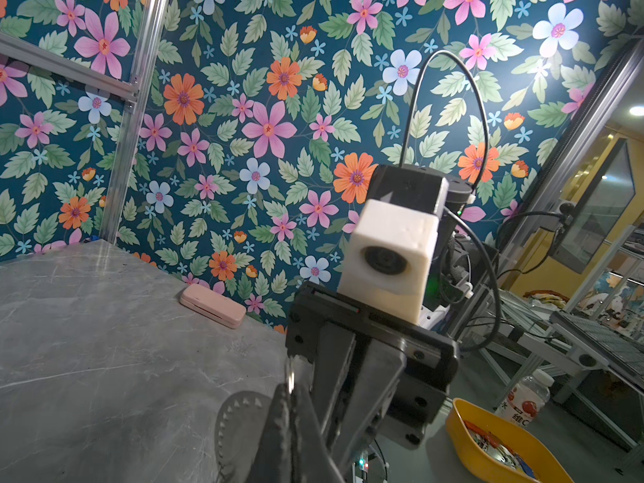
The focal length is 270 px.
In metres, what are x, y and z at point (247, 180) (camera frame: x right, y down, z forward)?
(-0.211, -0.157, 0.730)

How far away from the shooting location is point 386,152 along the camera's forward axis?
687 millimetres

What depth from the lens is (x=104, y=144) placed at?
2.182 feet

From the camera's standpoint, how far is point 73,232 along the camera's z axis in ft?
2.19

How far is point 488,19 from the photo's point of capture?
61.4cm

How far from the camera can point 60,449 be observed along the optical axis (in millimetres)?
306

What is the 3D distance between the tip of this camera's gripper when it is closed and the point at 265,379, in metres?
0.54

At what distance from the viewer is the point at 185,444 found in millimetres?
386

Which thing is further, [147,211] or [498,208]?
[147,211]

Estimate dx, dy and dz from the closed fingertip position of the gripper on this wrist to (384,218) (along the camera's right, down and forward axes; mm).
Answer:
(36, -61, 21)

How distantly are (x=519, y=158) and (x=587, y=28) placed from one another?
24.5 cm

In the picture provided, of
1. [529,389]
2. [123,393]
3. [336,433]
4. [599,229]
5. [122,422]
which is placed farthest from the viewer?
[529,389]

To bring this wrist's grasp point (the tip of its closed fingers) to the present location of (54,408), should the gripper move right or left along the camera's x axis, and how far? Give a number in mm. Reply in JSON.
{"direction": "left", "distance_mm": 365}

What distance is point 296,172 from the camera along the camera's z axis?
71.5 cm

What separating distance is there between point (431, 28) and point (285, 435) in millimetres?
772

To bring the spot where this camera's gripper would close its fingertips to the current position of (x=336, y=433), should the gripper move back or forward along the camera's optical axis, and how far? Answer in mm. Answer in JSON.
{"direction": "forward", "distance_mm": 30}

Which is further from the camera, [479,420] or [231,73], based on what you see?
[479,420]

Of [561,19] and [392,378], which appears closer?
[392,378]

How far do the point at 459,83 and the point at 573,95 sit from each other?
0.755 ft

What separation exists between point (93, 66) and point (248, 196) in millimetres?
436

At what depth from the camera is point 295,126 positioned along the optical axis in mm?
690

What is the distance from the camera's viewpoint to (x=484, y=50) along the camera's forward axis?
0.63 m

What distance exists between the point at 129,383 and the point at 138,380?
0.01 meters

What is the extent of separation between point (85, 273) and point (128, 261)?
0.12 meters

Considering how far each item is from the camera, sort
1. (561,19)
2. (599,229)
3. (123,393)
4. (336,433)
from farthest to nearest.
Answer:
(599,229) > (561,19) > (123,393) > (336,433)

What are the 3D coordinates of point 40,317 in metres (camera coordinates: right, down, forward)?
(-0.514, 0.130, 0.437)

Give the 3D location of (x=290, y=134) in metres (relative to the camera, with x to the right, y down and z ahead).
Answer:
(-0.085, -0.258, 0.694)
